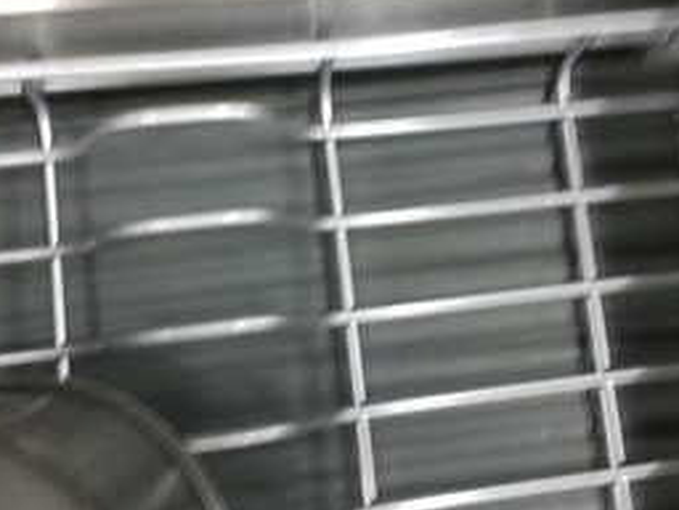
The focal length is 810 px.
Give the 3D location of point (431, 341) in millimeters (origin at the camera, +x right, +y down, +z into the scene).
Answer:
(32, 30, 283)

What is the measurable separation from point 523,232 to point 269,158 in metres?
0.095

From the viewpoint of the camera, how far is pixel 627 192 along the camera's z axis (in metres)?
0.282

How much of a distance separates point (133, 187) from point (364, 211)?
8.1 cm

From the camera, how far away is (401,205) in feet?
0.945

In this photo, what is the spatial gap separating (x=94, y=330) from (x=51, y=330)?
0.014m

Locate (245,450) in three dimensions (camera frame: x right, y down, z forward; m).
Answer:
(-0.032, 0.066, 0.278)

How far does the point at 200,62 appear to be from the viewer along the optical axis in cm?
23.7

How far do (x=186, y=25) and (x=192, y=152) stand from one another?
0.200 ft

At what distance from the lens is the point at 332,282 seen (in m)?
0.284

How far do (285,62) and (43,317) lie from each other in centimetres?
11.8

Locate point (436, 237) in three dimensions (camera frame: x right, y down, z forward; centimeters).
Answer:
(3.5, -0.6, 28.8)

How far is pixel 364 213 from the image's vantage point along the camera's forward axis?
27.1cm

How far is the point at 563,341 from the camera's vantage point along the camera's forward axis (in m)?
0.285

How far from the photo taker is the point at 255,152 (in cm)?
28.8

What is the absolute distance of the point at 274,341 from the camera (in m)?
0.282

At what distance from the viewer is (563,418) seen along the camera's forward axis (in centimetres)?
28.5

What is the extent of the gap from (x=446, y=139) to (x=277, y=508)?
0.141 metres
